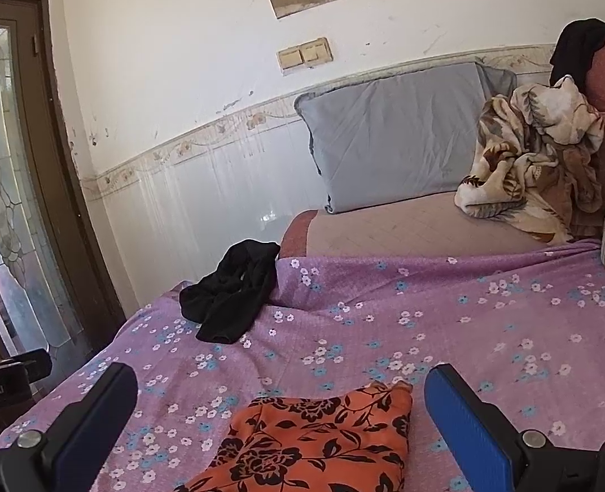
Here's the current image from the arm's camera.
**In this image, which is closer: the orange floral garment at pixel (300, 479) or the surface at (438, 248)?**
the orange floral garment at pixel (300, 479)

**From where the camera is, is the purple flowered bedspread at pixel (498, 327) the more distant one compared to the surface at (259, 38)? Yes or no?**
no

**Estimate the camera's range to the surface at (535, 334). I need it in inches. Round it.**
19 inches

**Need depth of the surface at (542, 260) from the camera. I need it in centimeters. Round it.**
68 centimeters

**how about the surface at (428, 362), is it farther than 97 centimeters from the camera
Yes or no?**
no

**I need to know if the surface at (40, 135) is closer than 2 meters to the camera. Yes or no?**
yes

